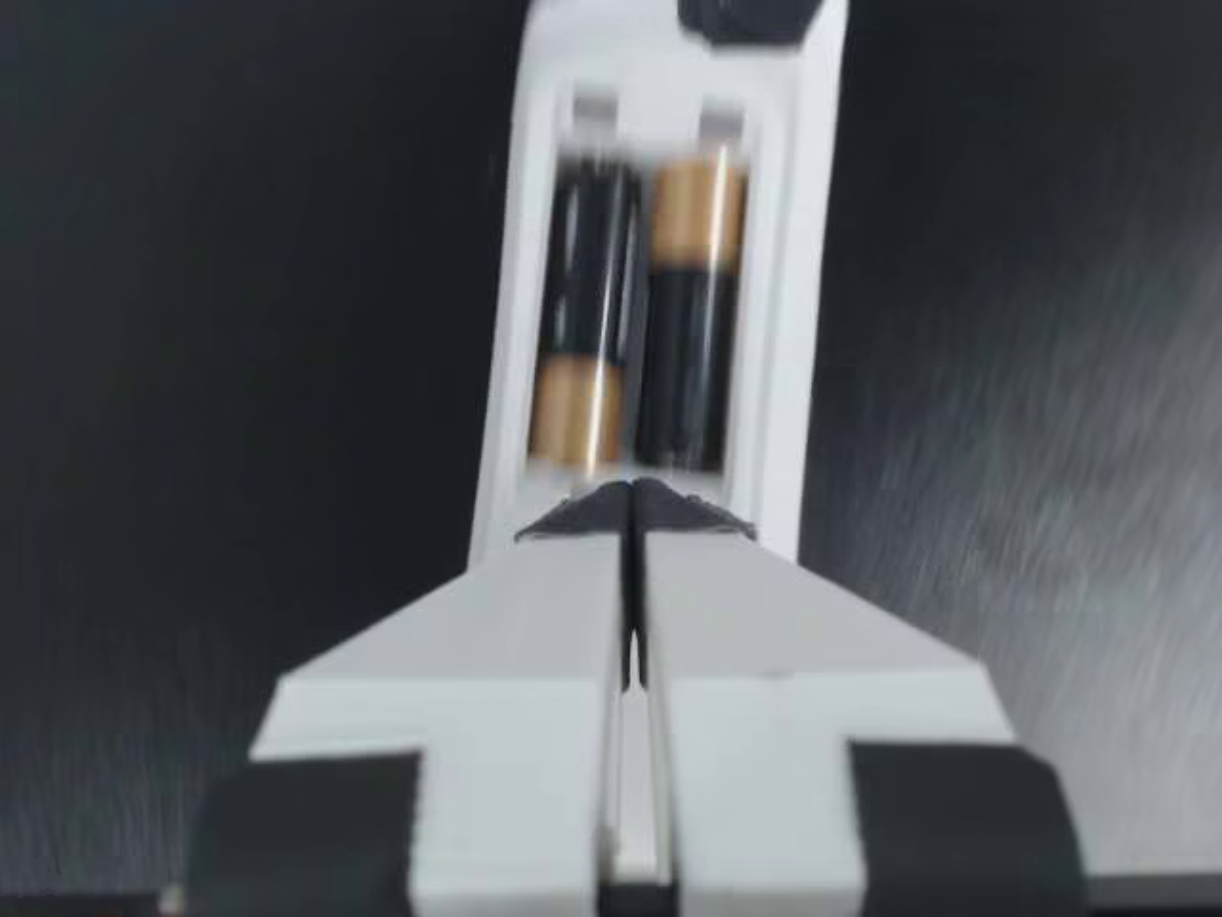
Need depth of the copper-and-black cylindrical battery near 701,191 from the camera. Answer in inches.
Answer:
7.7 inches
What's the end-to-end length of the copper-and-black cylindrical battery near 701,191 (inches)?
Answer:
2.0 inches
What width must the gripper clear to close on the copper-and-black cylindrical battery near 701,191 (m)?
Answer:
0.014 metres
